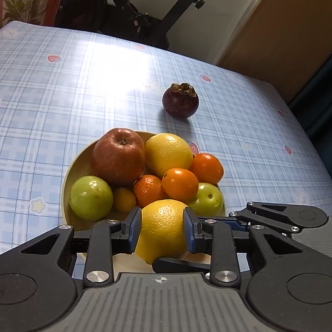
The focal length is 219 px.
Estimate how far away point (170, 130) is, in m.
0.325
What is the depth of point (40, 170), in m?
0.210
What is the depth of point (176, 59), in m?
0.485
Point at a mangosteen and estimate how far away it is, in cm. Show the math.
Location: (179, 100)
Edge pixels: (167, 88), (195, 112)
Apparent span = sqrt((195 - 167)**2 + (112 - 88)**2) = 37 px
True span ~ 5.5 cm
Depth = focal length * true span / apparent span = 219 * 5.5 / 37 = 32.6 cm
